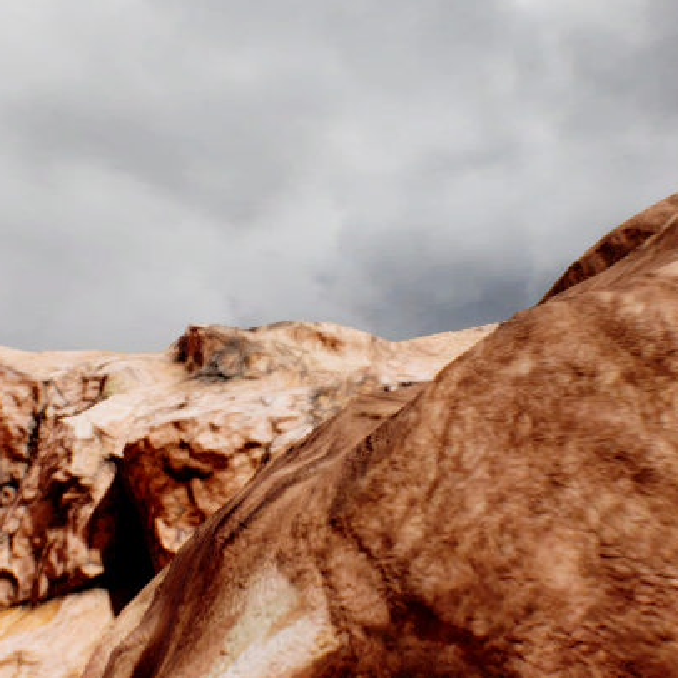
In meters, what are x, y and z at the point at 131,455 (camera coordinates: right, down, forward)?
(-9.82, 5.49, 24.30)

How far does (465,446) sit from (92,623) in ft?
82.8

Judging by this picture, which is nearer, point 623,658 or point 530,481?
point 623,658

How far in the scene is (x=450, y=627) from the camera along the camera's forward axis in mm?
3226

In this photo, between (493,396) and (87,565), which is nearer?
(493,396)

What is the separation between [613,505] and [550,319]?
2.17 meters

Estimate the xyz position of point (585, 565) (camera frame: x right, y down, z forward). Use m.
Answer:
(1.36, 1.27, 3.16)

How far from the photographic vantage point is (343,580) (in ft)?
12.4

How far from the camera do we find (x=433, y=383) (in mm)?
5360

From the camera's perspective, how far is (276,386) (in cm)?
3366

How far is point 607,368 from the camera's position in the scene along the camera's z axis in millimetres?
4416

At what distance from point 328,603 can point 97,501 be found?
85.3 ft

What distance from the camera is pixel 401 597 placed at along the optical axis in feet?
11.4

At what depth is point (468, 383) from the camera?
4879 millimetres

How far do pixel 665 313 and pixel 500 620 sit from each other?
9.88ft

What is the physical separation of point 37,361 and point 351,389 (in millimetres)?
25225

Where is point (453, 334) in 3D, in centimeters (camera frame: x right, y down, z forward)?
(938, -29, 4621)

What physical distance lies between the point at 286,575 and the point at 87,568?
24.0m

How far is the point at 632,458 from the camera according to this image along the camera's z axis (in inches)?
145

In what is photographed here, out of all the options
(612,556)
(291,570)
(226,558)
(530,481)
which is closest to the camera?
(612,556)

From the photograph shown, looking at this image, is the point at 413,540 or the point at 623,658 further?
the point at 413,540

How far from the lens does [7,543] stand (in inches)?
1022

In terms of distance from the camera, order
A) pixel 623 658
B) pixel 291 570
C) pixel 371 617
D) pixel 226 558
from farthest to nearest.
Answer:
pixel 226 558 > pixel 291 570 > pixel 371 617 > pixel 623 658
